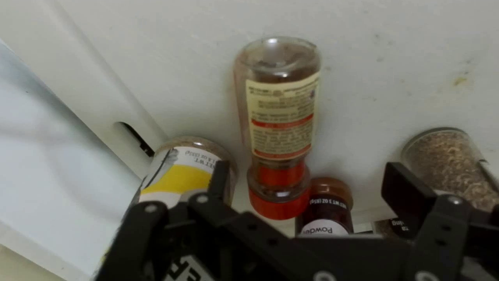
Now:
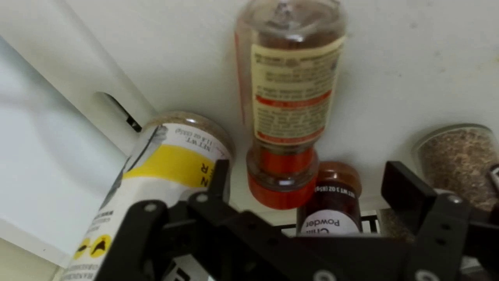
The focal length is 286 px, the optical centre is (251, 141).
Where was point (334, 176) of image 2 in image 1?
[327, 190]
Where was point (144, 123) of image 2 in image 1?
[156, 148]
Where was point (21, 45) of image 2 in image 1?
[54, 85]
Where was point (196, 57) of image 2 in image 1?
[202, 90]
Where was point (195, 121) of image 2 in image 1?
[201, 144]
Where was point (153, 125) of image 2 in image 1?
[165, 148]
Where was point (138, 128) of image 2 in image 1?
[151, 153]
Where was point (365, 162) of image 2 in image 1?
[353, 176]
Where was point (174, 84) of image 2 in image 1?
[184, 113]
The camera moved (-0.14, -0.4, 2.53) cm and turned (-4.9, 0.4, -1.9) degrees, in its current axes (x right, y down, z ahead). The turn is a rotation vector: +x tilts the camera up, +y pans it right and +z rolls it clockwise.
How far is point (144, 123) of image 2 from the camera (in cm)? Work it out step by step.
Match in image 1: (156, 148)
Lens distortion: small
Without the rotation = (156, 148) rotated by (4.9, -0.4, 1.9) degrees = (154, 120)
Shift in x = 154 - 144 = 10 px
Pixels from centre = 154 - 251 = -97 px
Depth = (focal length * move right - pixels from centre * move ahead) / shift = (286 * (-0.14) - (-97) * 2.53) / 10 = (-40.04 - (-245.41)) / 10 = 205.37 / 10 = 20.5 cm
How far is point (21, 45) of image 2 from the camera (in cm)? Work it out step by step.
Match in image 1: (54, 85)
Lens distortion: small
Without the rotation = (54, 85) rotated by (4.9, -0.4, 1.9) degrees = (49, 52)
Shift in x = 49 - 21 = 28 px
Pixels from centre = 49 - 251 = -202 px
Depth = (focal length * move right - pixels from centre * move ahead) / shift = (286 * (-0.14) - (-202) * 2.53) / 28 = (-40.04 - (-511.06)) / 28 = 471.02 / 28 = 16.8 cm
